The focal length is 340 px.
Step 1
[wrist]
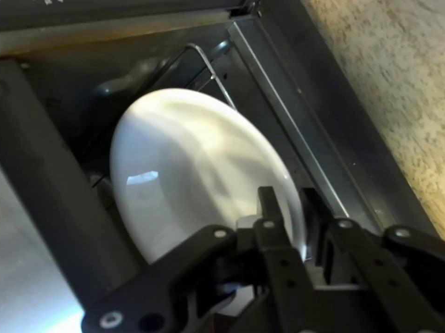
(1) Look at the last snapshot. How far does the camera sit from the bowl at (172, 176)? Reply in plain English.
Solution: The bowl at (172, 176) has a depth from the camera of 0.226m.
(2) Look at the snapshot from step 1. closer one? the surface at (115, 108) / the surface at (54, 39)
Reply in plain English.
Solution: Of the surface at (115, 108) and the surface at (54, 39), the lower depth value goes to the surface at (54, 39).
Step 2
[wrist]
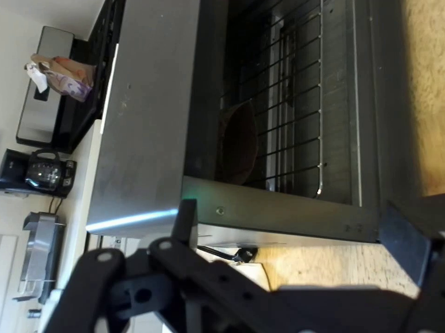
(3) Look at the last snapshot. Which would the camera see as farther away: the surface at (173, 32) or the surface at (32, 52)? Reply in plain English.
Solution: Measured from the camera, the farther of the surface at (173, 32) and the surface at (32, 52) is the surface at (32, 52).
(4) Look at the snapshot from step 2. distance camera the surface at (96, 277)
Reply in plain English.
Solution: The surface at (96, 277) has a depth from the camera of 0.097m.
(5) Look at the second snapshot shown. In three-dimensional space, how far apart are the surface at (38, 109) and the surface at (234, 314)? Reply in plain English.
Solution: The 3D distance between the surface at (38, 109) and the surface at (234, 314) comes to 2.188m.
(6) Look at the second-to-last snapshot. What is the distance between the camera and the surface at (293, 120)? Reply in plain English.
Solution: The camera sees the surface at (293, 120) at a depth of 0.223m.
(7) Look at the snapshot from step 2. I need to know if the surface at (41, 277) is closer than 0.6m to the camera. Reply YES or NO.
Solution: NO
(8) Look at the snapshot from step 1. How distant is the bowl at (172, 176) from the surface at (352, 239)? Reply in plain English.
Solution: Going straight from the surface at (352, 239) to the bowl at (172, 176) covers 0.136m.
